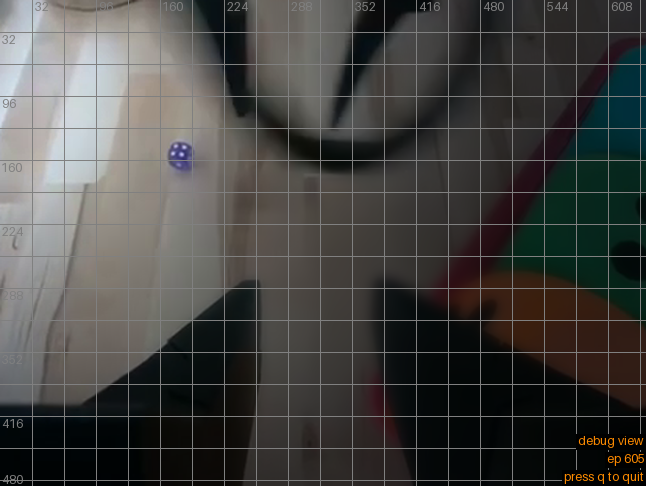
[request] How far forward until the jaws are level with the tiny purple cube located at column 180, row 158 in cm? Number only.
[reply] 22.2
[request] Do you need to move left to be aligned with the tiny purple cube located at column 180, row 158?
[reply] yes
